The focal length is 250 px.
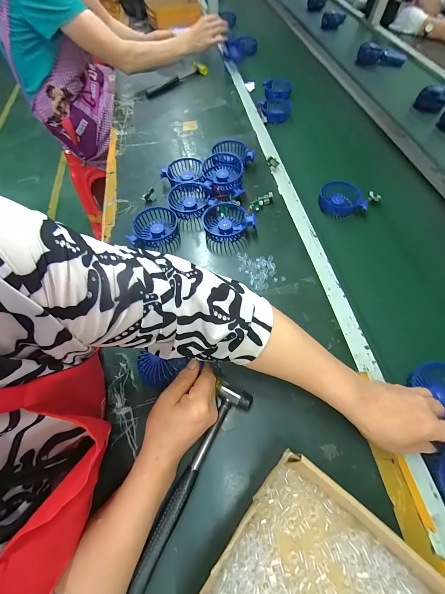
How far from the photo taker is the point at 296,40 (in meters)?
0.89

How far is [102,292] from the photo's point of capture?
0.18 meters

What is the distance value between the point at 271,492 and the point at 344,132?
3.385 feet

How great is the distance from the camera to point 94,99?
0.87 metres

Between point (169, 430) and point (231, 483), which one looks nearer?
point (169, 430)

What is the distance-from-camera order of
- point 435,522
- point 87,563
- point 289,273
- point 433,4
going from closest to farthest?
1. point 87,563
2. point 435,522
3. point 289,273
4. point 433,4

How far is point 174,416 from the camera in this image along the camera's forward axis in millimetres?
288

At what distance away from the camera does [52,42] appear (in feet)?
2.31

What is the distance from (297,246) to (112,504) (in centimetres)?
47.3

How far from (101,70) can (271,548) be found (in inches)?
55.40

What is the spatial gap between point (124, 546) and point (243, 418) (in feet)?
0.60

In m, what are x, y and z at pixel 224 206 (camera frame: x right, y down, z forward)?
(0.004, -0.189, 0.516)

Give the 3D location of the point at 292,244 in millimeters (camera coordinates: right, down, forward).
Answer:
(138, -104, 487)

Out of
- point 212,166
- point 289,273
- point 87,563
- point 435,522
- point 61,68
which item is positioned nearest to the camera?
point 87,563

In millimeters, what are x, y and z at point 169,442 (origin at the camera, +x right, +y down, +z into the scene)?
(-60, 165, 281)

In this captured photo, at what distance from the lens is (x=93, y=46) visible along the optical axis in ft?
2.20

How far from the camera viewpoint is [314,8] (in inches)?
48.16

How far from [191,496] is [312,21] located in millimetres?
1791

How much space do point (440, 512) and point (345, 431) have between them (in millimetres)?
125

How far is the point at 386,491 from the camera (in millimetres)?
302

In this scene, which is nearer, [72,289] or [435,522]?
[72,289]

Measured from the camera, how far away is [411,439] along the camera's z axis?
282mm

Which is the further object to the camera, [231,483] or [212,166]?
[212,166]
